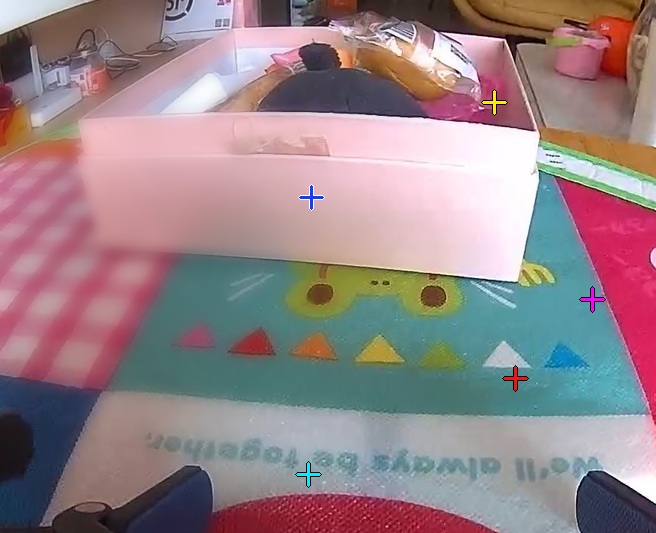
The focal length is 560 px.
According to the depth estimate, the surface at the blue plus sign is 22.2 centimetres from the camera.
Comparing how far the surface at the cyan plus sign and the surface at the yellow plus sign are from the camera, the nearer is the surface at the cyan plus sign.
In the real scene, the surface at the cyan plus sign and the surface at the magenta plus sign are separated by 14.1 centimetres, point to point.
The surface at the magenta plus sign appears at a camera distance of 21.6 centimetres.
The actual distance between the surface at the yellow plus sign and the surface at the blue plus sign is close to 13.4 centimetres.
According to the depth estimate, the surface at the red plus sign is 18.2 centimetres from the camera.
